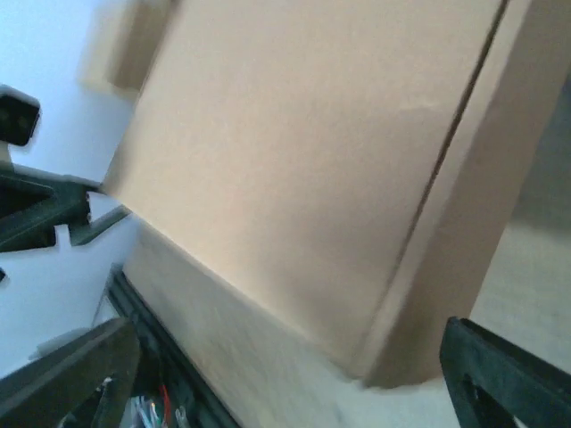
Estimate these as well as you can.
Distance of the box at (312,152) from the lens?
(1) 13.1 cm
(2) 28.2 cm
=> 1
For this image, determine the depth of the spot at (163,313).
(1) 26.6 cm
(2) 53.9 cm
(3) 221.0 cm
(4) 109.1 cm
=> 2
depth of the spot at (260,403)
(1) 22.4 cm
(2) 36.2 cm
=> 2
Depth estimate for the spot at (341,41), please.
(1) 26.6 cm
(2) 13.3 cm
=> 2
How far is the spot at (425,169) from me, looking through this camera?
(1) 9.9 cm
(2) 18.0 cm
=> 1
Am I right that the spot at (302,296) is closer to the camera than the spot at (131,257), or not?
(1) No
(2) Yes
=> 2
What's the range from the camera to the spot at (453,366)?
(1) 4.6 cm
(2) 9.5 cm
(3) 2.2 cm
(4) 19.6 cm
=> 2
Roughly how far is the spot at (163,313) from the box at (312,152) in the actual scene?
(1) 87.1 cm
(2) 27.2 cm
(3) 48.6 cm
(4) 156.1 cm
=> 3
